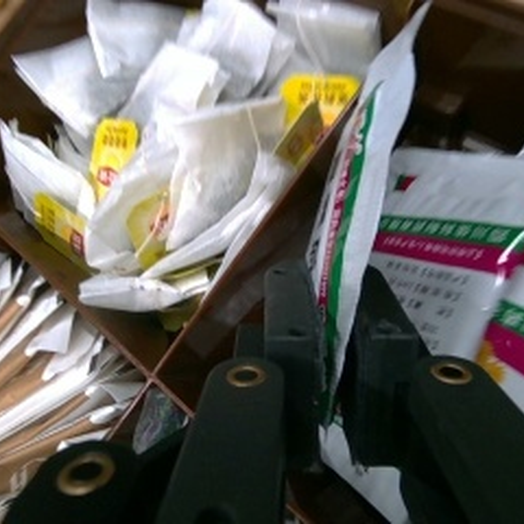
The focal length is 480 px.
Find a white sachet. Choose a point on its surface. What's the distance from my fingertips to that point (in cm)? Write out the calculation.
Where the fingertips would meet: pixel (316, 289), depth ≈ 11.2 cm
White sachet: pixel (129, 27), depth ≈ 17.9 cm
Forward = object depth - fingertip depth = 17.9 - 11.2 = 6.7 cm
Right of the fingertips ≈ -6.5 cm
Down from the fingertips ≈ -9.5 cm
Distance = √(forward² + right² + down²) = √(6.7² + (-6.5)² + (-9.5)²) = 13.3 cm
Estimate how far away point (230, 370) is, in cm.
7.1
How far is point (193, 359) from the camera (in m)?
0.13
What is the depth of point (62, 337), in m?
0.15
